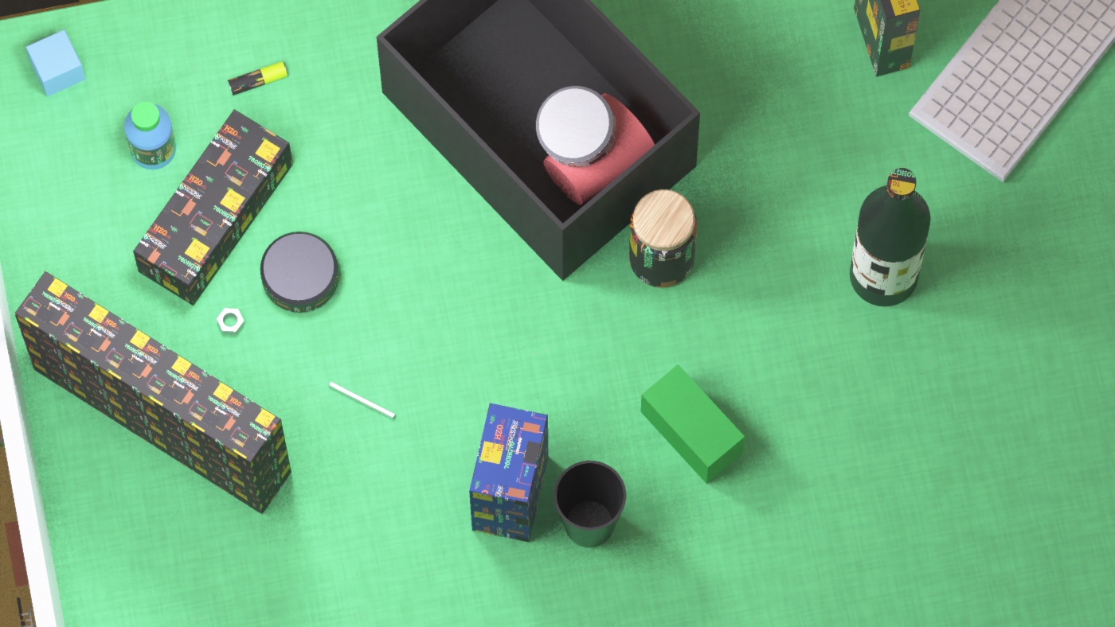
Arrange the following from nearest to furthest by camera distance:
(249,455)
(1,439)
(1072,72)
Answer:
1. (249,455)
2. (1072,72)
3. (1,439)

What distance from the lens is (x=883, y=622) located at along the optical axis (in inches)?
202.62

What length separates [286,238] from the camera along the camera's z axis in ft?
17.22

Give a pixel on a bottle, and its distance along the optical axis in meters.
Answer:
(150, 136), 5.232 meters

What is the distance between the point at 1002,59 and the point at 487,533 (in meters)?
0.79

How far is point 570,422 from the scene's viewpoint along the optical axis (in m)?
5.22

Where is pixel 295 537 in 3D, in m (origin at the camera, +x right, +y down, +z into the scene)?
(-0.284, 0.242, 5.178)

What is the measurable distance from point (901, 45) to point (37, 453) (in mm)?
1047

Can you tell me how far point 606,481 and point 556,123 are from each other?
398 mm

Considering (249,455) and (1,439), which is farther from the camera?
(1,439)

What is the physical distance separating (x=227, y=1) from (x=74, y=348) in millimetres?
532

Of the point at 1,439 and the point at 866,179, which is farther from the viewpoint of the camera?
the point at 1,439

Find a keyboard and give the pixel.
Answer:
(1015,77)

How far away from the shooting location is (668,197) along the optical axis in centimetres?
515.6

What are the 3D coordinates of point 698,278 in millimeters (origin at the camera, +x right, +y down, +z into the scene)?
(155, -39, 5270)

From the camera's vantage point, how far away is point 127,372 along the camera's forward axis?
16.495 feet

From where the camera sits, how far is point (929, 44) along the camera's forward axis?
5356 mm

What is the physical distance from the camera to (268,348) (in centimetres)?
524.5

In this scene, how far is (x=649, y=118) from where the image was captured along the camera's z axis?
5.31 m
